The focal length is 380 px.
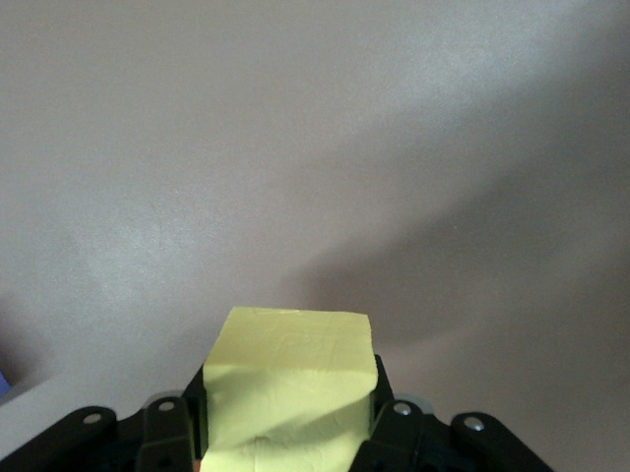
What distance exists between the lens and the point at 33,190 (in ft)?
0.792

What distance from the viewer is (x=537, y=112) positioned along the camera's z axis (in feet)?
0.808

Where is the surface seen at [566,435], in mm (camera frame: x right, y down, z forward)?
(180, 141, 274)

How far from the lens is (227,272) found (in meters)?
0.252

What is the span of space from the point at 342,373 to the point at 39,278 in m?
0.229

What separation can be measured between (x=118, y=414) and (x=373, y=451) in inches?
9.40

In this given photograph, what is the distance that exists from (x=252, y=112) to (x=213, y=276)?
10.9cm

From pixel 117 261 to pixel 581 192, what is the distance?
311 mm

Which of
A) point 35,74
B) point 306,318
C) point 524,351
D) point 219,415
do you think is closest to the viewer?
point 219,415

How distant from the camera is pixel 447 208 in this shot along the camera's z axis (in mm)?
252

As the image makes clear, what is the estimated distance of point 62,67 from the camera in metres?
0.233

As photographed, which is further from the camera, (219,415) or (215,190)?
(215,190)

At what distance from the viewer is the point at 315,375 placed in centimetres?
12.4

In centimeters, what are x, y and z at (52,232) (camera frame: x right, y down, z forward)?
(-17.2, -0.5, 24.5)

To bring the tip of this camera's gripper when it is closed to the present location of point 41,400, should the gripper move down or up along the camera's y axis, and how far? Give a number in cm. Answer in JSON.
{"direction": "down", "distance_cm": 4.7}

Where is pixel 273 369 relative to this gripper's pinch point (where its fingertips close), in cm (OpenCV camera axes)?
(-0.4, -2.0, -4.0)

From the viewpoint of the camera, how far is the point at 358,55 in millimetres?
238

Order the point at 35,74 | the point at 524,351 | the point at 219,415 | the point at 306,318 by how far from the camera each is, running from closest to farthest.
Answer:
the point at 219,415 → the point at 306,318 → the point at 35,74 → the point at 524,351

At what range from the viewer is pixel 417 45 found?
0.239m

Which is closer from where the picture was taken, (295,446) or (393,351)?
(295,446)

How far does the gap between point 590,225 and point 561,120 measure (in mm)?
74

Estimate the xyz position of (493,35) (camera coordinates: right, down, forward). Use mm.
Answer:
(111, -130, 240)

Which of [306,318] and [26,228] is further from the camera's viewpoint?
[26,228]

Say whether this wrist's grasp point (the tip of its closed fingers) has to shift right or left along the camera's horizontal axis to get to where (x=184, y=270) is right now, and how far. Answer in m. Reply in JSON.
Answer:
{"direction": "left", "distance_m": 0.078}

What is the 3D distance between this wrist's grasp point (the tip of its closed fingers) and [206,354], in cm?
11.5

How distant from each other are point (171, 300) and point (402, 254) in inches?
6.15

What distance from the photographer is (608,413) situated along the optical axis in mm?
273
